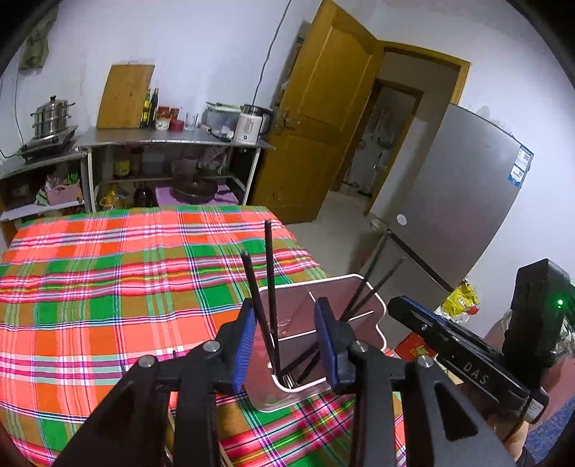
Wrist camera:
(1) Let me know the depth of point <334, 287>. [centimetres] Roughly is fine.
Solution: The depth is 25cm.
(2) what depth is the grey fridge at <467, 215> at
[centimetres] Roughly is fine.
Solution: Around 72cm.
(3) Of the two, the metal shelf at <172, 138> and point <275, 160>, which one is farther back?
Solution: Probably point <275, 160>.
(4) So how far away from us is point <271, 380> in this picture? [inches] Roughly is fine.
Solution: Close to 7in.
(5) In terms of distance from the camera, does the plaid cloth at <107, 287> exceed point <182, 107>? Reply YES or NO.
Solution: NO
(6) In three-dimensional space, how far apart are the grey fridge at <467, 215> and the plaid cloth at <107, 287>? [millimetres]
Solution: About 1190mm, straight-line.
